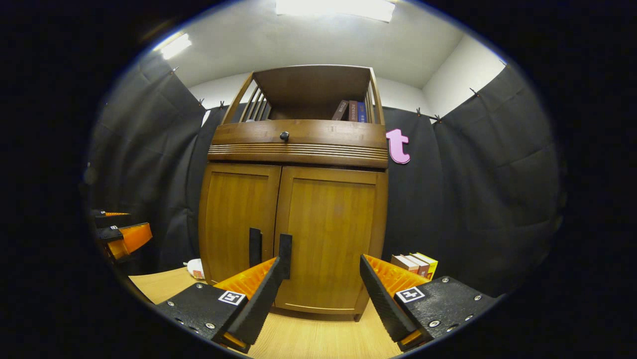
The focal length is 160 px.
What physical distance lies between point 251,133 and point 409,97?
222.0 cm

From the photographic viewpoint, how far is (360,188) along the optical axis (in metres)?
0.404

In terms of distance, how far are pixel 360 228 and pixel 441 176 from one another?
3.178ft

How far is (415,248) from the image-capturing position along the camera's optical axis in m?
0.837

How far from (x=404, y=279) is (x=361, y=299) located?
0.406 metres

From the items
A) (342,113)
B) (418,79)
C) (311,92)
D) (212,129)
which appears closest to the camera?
(342,113)

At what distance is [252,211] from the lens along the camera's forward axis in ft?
1.388

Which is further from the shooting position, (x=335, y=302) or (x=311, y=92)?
(x=311, y=92)

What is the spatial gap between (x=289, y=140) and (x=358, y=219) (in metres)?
0.316

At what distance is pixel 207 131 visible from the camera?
1066 millimetres

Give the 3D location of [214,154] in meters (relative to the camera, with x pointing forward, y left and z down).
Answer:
(0.459, 0.366, -0.112)

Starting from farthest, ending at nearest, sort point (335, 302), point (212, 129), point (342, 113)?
point (212, 129)
point (342, 113)
point (335, 302)

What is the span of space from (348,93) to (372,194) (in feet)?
2.330

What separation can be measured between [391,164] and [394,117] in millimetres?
470

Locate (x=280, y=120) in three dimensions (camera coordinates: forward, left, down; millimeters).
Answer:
(474, 127, -233)

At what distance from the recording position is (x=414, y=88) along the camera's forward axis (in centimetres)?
171.3

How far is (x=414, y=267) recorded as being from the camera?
408 millimetres

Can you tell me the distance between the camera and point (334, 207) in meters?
0.405

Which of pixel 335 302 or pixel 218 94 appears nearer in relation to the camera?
pixel 335 302

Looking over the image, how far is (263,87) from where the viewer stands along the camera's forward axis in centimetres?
74.6

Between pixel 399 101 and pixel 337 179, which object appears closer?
pixel 337 179

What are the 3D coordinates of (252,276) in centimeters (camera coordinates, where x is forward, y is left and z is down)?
(10.1, 5.6, 8.7)

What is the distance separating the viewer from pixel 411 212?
897mm
